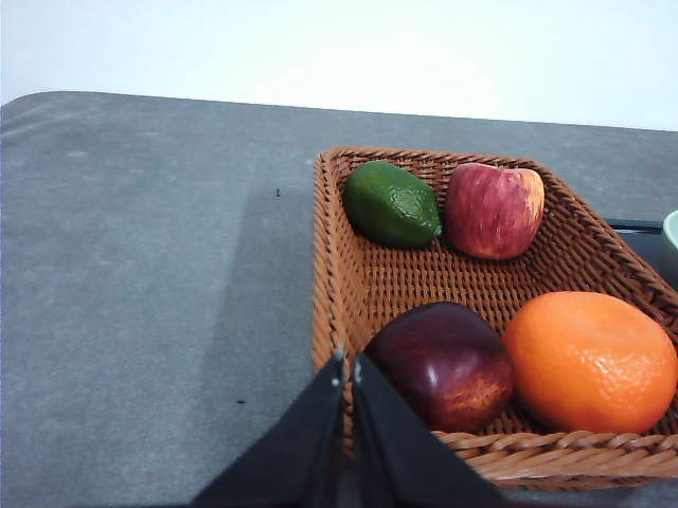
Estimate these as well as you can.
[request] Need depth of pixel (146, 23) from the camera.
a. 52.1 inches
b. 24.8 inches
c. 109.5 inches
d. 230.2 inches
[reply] b
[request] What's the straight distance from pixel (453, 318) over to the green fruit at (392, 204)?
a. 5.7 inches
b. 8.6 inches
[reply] a
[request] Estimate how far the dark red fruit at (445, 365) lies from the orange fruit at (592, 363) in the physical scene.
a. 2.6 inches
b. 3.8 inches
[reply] a
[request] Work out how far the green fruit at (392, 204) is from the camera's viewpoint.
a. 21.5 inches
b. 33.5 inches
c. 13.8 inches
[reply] c
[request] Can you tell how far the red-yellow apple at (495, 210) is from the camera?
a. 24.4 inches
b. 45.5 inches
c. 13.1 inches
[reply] c
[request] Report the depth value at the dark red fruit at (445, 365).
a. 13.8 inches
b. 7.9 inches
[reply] b
